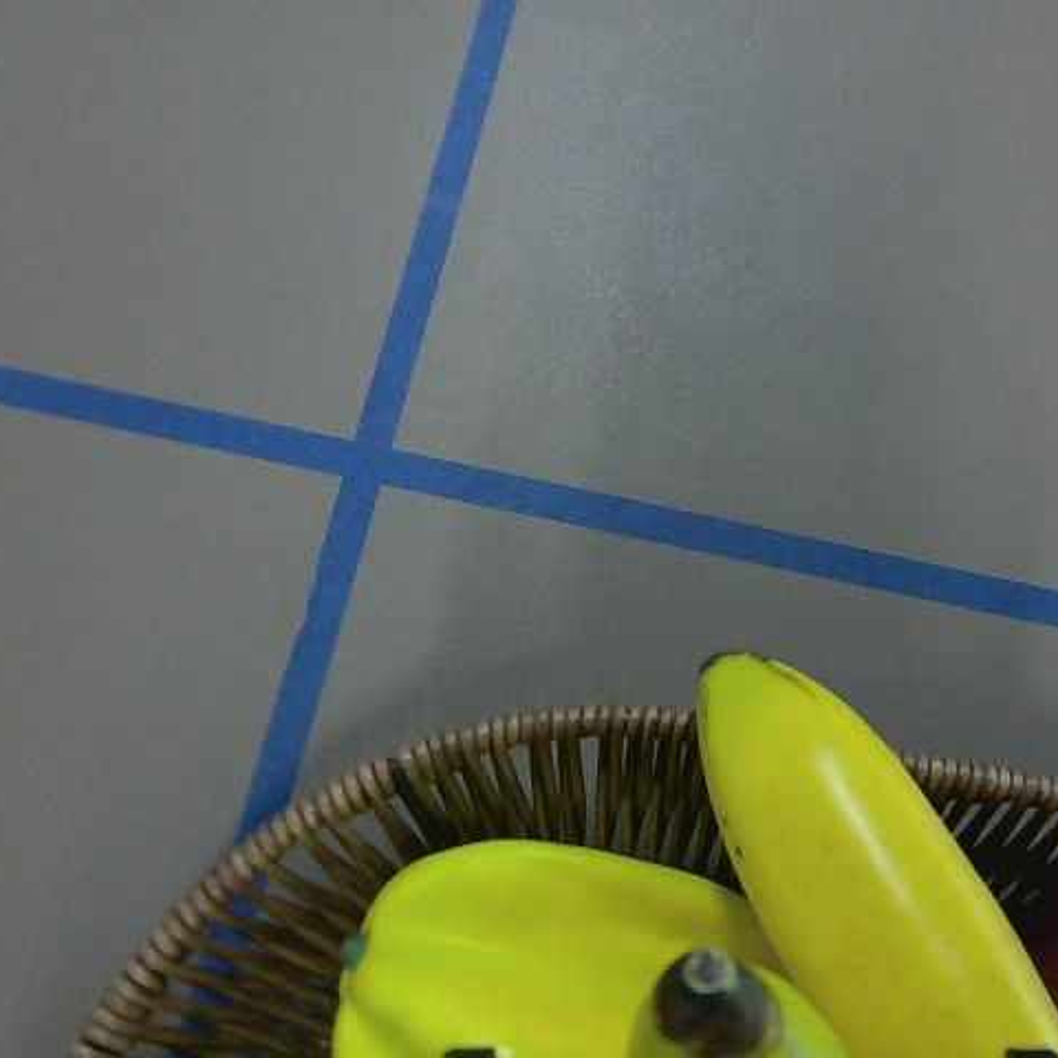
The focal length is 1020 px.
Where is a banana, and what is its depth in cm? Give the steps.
Location: (880, 915)
Edges: (771, 942), (942, 825)
Span in the image = √((942 - 771)² + (942 - 825)²) = 207 px
Physical span ≈ 3.6 cm
Distance from the camera = focal length × physical span / span in the image = 1020 × 3.6 / 207 = 17.7 cm
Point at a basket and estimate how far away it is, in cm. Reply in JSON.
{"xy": [239, 968], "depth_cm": 21.7}
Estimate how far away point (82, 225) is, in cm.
27.3
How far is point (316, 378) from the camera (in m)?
0.270
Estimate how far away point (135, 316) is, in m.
0.269
